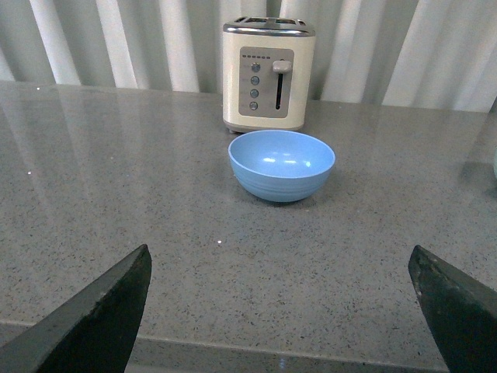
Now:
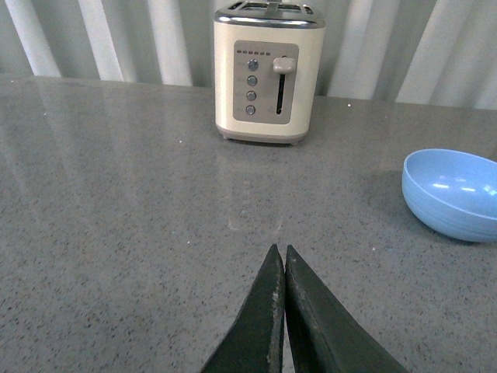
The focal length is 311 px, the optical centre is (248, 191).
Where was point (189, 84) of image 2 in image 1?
[196, 90]
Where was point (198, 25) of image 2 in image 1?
[205, 38]
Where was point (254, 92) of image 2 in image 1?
[256, 90]
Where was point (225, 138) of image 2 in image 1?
[231, 132]
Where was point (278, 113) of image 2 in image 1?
[277, 108]
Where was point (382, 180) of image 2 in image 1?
[367, 163]
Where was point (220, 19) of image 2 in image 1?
[228, 29]
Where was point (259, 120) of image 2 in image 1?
[261, 114]
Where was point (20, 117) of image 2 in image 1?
[49, 117]
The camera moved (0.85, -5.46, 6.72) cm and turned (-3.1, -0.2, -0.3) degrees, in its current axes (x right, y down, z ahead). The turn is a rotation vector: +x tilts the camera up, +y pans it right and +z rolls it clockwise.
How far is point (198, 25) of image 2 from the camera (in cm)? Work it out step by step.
Match in image 1: (205, 38)
Lens distortion: small
Corrected for the turn = (205, 38) rotated by (3.1, 0.2, 0.3) degrees = (206, 16)
Disparity in y = 16 − 25 = -9 px, too small to triangulate
Depth ≈ 66.3 cm
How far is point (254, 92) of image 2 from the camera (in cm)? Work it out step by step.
Match in image 1: (256, 90)
Lens distortion: small
Corrected for the turn = (256, 90) rotated by (3.1, 0.2, 0.3) degrees = (258, 71)
Disparity in y = 71 − 92 = -21 px
Pixels from centre = 71 − 191 = -120 px
Depth = (focal length × move down − pixels from centre × move ahead) / disparity = (311 × (-5.46) − (-120) × 6.72) / (-21) = (-1698.06 − (-806.4)) / (-21) = -891.66 / (-21) = 42.5 cm
